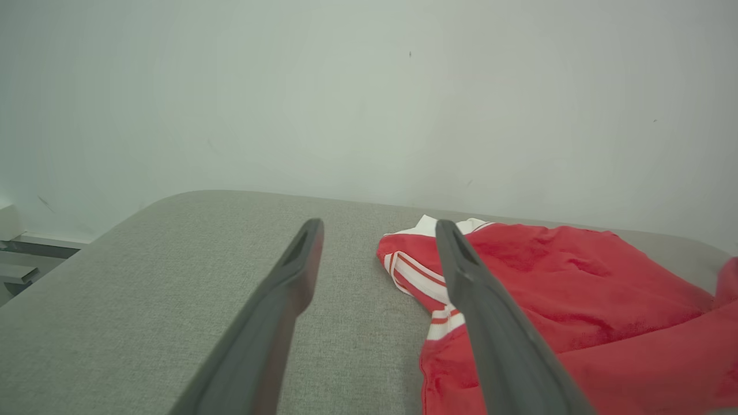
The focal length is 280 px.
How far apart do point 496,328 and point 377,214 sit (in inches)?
14.24

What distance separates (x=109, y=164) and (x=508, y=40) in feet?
2.937

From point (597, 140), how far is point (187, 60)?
877 mm

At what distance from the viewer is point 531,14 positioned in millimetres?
498

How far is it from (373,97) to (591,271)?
1.528 ft

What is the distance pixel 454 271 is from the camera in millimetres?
82

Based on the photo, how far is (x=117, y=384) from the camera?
183mm

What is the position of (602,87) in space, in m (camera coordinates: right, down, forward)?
(0.485, -0.273, 0.554)

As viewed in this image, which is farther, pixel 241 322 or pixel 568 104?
pixel 568 104

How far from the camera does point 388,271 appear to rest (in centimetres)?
28.2

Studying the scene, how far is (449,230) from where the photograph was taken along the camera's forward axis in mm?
98

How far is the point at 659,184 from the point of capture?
0.650 metres

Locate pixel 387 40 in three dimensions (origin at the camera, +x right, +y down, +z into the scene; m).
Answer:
(0.034, -0.336, 0.515)

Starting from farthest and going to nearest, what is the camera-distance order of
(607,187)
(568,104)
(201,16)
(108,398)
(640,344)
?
(607,187) → (568,104) → (201,16) → (640,344) → (108,398)

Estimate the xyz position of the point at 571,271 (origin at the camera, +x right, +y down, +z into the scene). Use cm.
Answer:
(21.8, 5.7, 29.3)

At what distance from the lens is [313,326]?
0.774ft

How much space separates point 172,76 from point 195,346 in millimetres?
563

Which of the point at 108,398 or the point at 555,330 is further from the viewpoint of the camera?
the point at 555,330

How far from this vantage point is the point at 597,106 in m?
0.570

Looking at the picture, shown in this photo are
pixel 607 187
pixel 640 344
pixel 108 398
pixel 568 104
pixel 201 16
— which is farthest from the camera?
pixel 607 187

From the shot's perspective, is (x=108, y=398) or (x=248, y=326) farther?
(x=108, y=398)

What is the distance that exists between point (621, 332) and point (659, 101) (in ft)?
2.086

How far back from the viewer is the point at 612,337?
23.1cm
